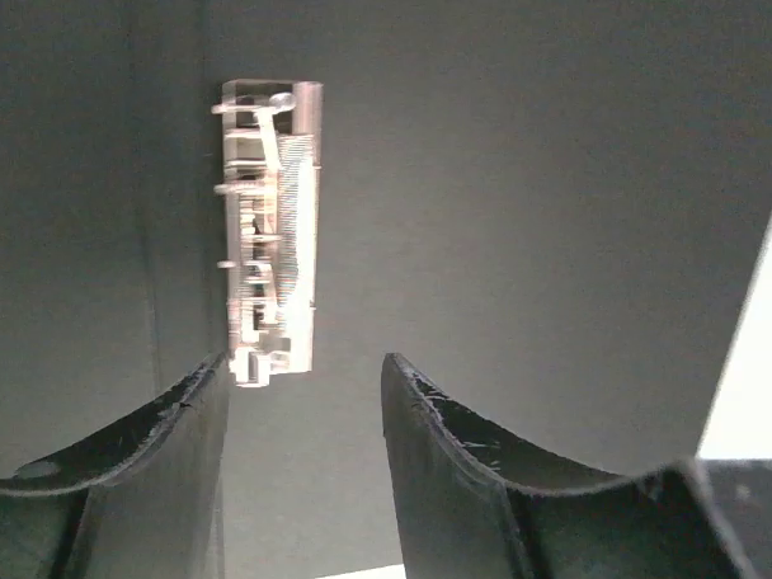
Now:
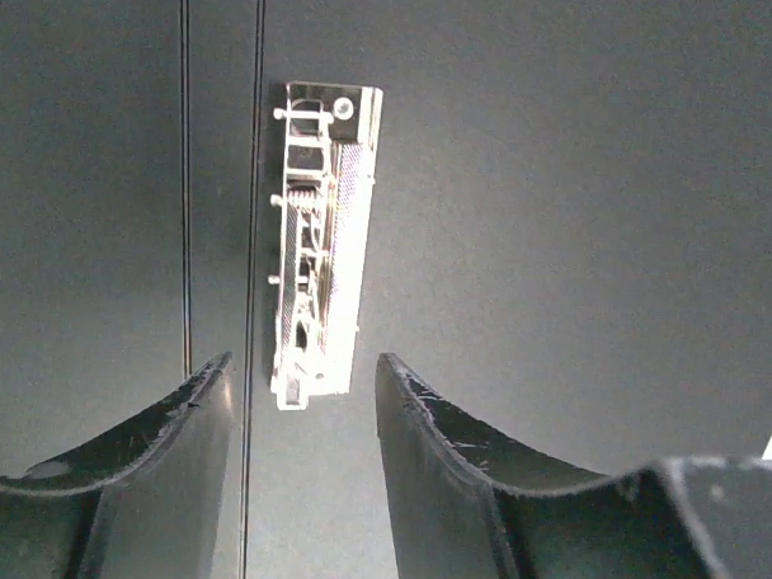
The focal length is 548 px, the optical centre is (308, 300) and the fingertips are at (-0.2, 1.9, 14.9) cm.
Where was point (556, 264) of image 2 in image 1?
[502, 243]
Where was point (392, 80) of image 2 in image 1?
[332, 73]
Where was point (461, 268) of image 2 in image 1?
[409, 250]
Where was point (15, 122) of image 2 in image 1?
out of view
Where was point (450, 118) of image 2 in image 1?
[391, 108]
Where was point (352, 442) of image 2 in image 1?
[317, 419]
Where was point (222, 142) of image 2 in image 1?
[167, 140]
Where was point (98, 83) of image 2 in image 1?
[53, 85]
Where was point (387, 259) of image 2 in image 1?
[337, 243]
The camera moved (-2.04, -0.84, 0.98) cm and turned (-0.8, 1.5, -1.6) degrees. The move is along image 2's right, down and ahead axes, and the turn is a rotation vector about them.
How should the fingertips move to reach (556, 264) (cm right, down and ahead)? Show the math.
Same point in image 1: (502, 243)
Lens distortion: small
Corrected for the turn = (502, 243) rotated by (0.8, -1.5, 1.6) degrees = (488, 241)
Parallax in x = 488 - 556 = -68 px
Pixels from centre = 488 - 308 = 180 px
Depth = (focal length * move right - pixels from centre * move ahead) / parallax = (548 * (-2.04) - 180 * 0.98) / (-68) = (-1117.92 - 176.4) / (-68) = -1294.32 / (-68) = 19.0 cm
Right of the camera = (x - centre x) * depth / focal length = (556 - 308) * 19.0 / 548 = 8.6 cm
Down from the camera = (y - centre y) * depth / focal length = (264 - 300) * 19.0 / 548 = -1.2 cm
From the fingertips = (right, down, depth) - fingertips = (8.6, -1.2, 19.0) - (-0.2, 1.9, 14.9) = (8.8, -3.1, 4.1) cm
Would closing now pinch that exact spot? no
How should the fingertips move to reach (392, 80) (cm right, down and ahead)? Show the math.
Same point in image 1: (332, 73)
Lens distortion: small
Corrected for the turn = (332, 73) rotated by (0.8, -1.5, 1.6) degrees = (324, 65)
Parallax in x = 324 - 392 = -68 px
Pixels from centre = 324 - 308 = 16 px
Depth = (focal length * move right - pixels from centre * move ahead) / parallax = (548 * (-2.04) - 16 * 0.98) / (-68) = (-1117.92 - 15.68) / (-68) = -1133.6 / (-68) = 16.7 cm
Right of the camera = (x - centre x) * depth / focal length = (392 - 308) * 16.7 / 548 = 2.6 cm
Down from the camera = (y - centre y) * depth / focal length = (80 - 300) * 16.7 / 548 = -6.7 cm
From the fingertips = (right, down, depth) - fingertips = (2.6, -6.7, 16.7) - (-0.2, 1.9, 14.9) = (2.8, -8.6, 1.8) cm
Would closing now pinch that exact spot? no
